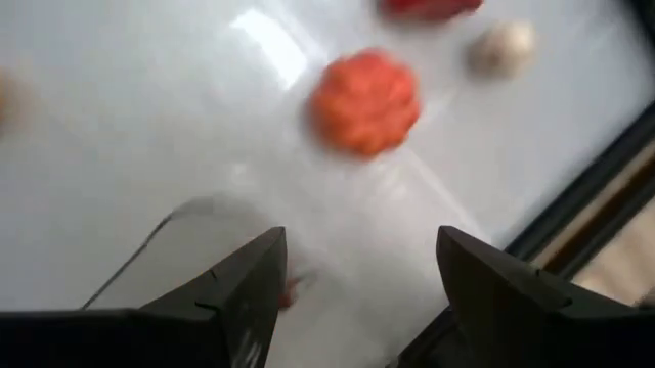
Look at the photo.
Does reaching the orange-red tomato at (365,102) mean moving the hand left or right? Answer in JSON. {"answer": "right"}
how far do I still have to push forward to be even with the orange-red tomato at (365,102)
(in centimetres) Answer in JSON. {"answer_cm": 15.5}
